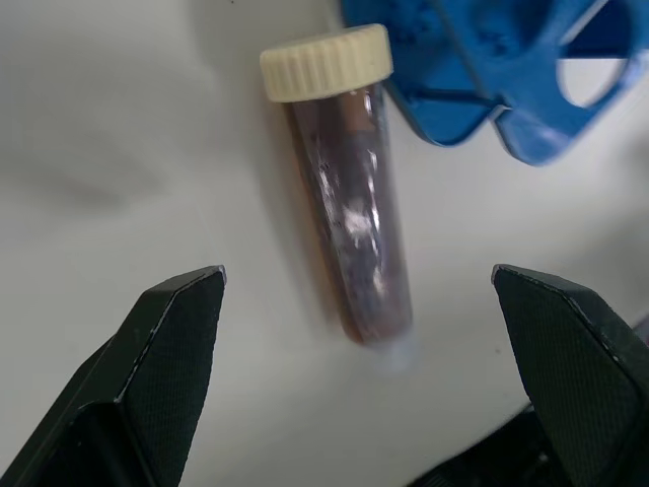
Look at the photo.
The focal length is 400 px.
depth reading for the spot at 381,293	14.9 centimeters
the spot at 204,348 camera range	8.8 centimeters
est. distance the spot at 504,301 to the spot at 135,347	7.9 centimeters
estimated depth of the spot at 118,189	11.6 centimeters
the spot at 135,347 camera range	6.4 centimeters
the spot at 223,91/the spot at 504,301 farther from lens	the spot at 223,91
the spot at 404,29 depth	12.8 centimeters
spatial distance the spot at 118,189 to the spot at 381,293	9.4 centimeters
